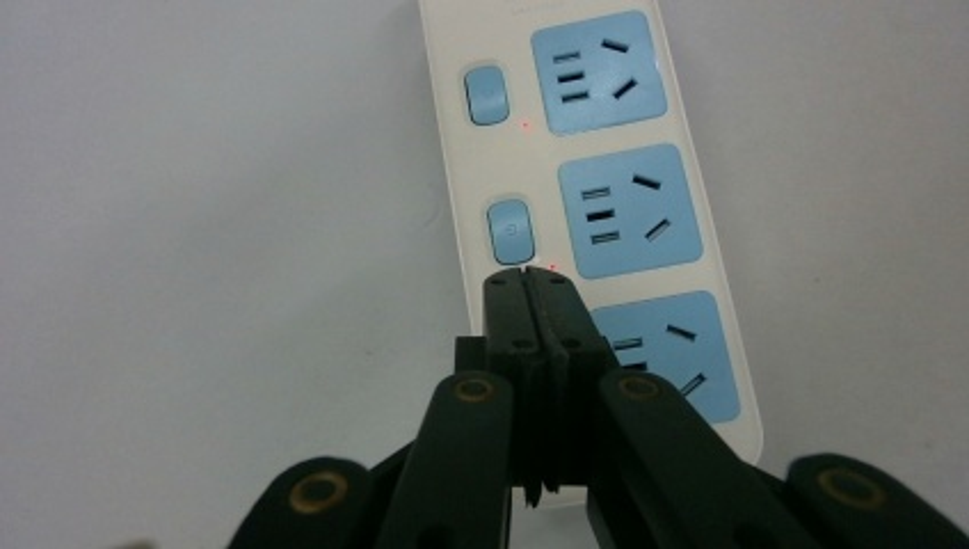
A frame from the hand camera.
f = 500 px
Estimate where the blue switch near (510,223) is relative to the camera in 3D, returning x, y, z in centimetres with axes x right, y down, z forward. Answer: (0.8, -1.4, 14.0)
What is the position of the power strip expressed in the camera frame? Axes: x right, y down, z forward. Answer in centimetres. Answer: (2.7, -2.6, 14.0)
